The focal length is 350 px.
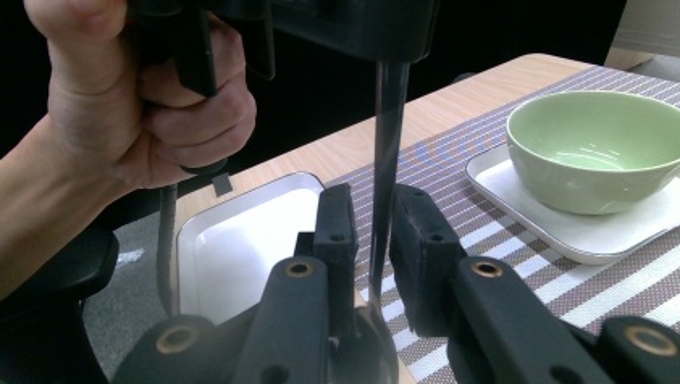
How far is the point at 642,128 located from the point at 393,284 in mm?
238

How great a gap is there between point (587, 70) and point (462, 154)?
0.258 m

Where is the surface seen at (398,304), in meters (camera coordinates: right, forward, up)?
(0.043, 0.259, -0.083)

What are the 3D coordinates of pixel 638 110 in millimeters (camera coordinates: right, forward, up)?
(242, 282, 66)

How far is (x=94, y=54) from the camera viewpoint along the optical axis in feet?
0.408

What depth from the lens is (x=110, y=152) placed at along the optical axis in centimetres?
16.8

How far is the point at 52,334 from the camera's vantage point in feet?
0.985

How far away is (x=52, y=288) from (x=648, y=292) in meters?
0.440

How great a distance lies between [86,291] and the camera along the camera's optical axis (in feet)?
0.962

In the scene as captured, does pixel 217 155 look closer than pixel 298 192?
Yes

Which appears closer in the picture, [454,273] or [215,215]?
[454,273]

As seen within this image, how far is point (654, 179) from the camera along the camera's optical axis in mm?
228

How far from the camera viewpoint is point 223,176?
18.06 inches

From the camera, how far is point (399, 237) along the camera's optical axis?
0.299ft

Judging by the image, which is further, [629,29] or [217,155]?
[629,29]

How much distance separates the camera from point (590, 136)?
1.028 ft

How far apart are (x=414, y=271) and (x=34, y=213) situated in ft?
0.713

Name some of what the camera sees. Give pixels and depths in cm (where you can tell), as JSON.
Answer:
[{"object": "handle", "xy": [390, 120]}, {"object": "white plate", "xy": [564, 229], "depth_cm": 27.8}, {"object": "green bowl", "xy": [595, 147], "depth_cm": 31.2}]
